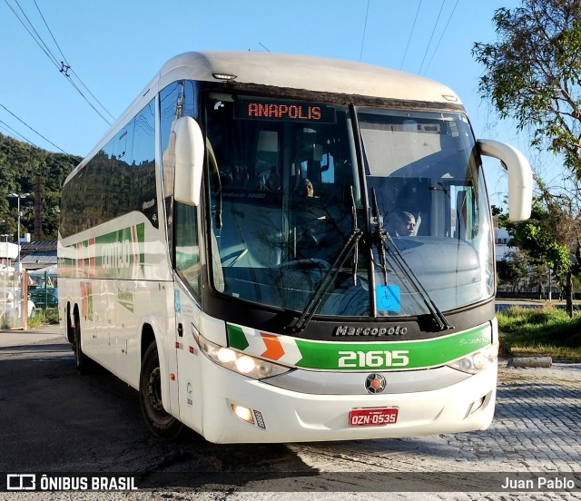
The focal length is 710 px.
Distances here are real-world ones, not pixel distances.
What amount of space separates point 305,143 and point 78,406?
5.17 m

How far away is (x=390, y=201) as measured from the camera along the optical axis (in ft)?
19.0

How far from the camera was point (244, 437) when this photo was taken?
17.3 feet

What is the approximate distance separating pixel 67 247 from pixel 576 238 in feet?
41.6

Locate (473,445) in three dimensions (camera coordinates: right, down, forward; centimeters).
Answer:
(180, 192, 698)

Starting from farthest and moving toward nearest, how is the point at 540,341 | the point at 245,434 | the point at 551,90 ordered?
the point at 540,341, the point at 551,90, the point at 245,434

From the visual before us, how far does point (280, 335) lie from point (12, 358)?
1172cm

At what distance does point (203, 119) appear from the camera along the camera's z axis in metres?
5.73

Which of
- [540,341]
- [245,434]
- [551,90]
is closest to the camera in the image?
[245,434]

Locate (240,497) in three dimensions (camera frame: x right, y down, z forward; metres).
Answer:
(-0.37, 1.82, 5.21)

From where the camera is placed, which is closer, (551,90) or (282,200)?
(282,200)

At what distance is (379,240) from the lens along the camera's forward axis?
553cm

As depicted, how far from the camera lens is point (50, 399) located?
9.58m

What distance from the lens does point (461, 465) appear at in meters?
6.23

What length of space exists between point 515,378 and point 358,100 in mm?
7282

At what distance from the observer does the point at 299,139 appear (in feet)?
19.3

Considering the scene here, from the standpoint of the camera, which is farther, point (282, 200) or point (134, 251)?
point (134, 251)

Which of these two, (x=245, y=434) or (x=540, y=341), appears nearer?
(x=245, y=434)

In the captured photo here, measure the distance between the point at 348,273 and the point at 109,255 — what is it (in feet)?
15.6

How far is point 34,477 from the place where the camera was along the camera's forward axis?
5805mm

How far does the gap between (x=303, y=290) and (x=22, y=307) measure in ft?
76.8

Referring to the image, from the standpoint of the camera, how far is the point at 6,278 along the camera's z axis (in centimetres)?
2506

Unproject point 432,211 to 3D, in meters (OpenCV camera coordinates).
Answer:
(1.20, -0.33, 6.00)
